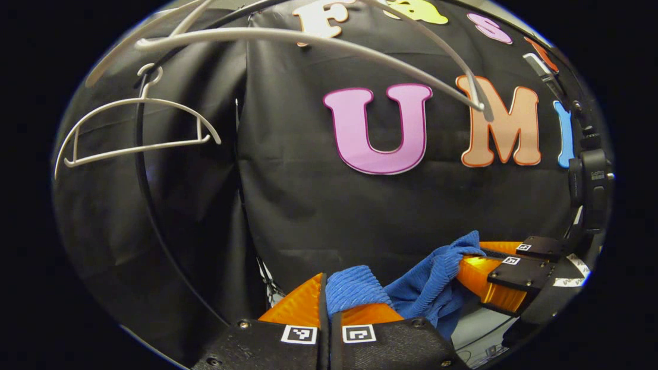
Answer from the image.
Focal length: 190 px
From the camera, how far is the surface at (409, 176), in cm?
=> 49.7 cm
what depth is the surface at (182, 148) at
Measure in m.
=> 0.415 m
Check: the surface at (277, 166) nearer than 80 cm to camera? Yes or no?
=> Yes
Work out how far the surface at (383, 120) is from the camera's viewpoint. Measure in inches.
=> 19.7 in
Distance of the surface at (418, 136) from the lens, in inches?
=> 18.5 in
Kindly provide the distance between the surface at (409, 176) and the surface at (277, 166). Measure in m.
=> 0.410 m
